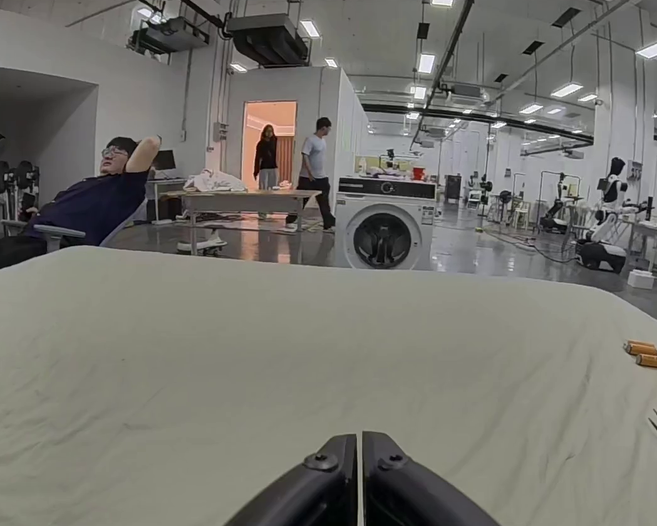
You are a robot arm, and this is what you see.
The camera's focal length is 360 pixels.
pixel [209, 59] depth estimate ... 6.068 m
foreground pick, pixel [432, 377] vs pixel [402, 54] ... Pixel [432, 377]
camera range to pixel [210, 296] ... 0.782 m
pixel [553, 320] camera depth ... 0.687 m
farther from camera (pixel [513, 333] vs pixel [641, 179]) ... Pixel [641, 179]
pixel [641, 179] to pixel [209, 59] straight line ... 8.695 m
